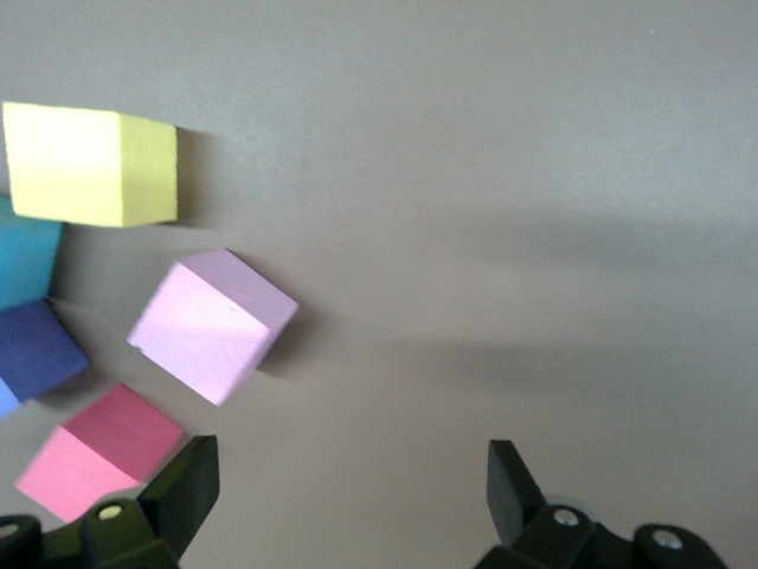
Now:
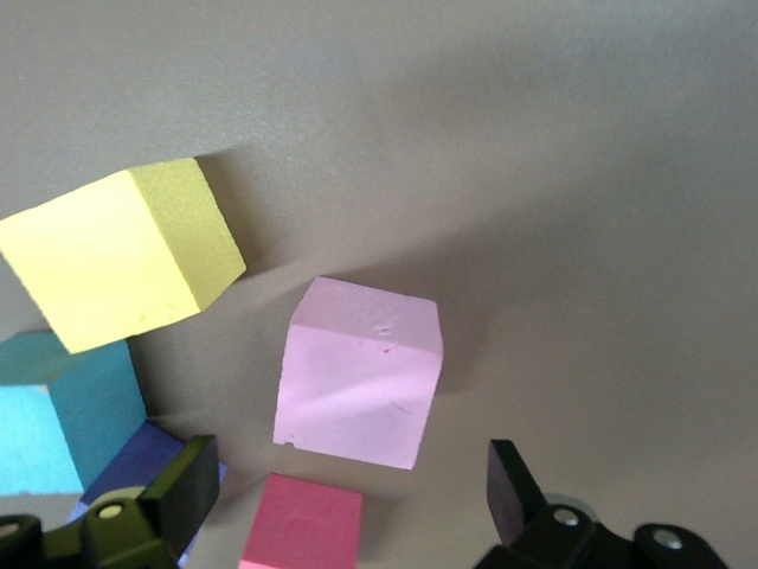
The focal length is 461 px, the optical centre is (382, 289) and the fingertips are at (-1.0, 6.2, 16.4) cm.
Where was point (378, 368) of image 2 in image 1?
[223, 320]
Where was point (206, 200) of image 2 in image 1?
[169, 159]
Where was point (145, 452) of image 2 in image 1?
[30, 323]
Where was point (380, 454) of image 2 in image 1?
[199, 384]
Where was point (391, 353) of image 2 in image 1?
[236, 314]
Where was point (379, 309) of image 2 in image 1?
[249, 286]
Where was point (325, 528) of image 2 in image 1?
[139, 437]
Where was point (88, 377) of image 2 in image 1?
[16, 239]
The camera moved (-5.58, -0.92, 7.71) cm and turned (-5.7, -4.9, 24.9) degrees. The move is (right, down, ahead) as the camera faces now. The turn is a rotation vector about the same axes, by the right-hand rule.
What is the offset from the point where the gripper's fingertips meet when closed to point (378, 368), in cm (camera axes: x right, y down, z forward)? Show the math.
Match in image 1: (223, 320)
Lens distortion: small
With the camera's turn undone = (223, 320) rotated by (5.7, 4.9, -24.9) degrees = (283, 329)
Shift in x = 283 − 378 = -95 px
Pixels from centre = 283 − 382 = -99 px
Depth = (focal length × move right − pixels from centre × move ahead) ÷ shift = (461 × (-5.58) − (-99) × 7.71) ÷ (-95) = (-2572.38 − (-763.29)) ÷ (-95) = -1809.09 ÷ (-95) = 19.0 cm
Right of the camera = (x − centre x) × depth ÷ focal length = (378 − 382) × 19.0 ÷ 461 = -0.2 cm
Down from the camera = (y − centre y) × depth ÷ focal length = (368 − 289) × 19.0 ÷ 461 = 3.3 cm
Offset = (right, down, depth) − fingertips = (-0.2, 3.3, 19.0) − (-1.0, 6.2, 16.4) = (0.8, -2.9, 2.6) cm
If I closed now, would that point be between the fingertips? no
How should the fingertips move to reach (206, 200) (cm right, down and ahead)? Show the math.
Match in image 1: (169, 159)
Lens distortion: small
With the camera's turn undone = (169, 159) rotated by (5.7, 4.9, -24.9) degrees = (166, 209)
Shift in x = 166 − 206 = -40 px
Pixels from centre = 166 − 382 = -216 px
Depth = (focal length × move right − pixels from centre × move ahead) ÷ shift = (461 × (-5.58) − (-216) × 7.71) ÷ (-40) = (-2572.38 − (-1665.36)) ÷ (-40) = -907.02 ÷ (-40) = 22.7 cm
Right of the camera = (x − centre x) × depth ÷ focal length = (206 − 382) × 22.7 ÷ 461 = -8.7 cm
Down from the camera = (y − centre y) × depth ÷ focal length = (200 − 289) × 22.7 ÷ 461 = -4.4 cm
Offset = (right, down, depth) − fingertips = (-8.7, -4.4, 22.7) − (-1.0, 6.2, 16.4) = (-7.7, -10.6, 6.3) cm
If I closed now, would that point be between the fingertips? no
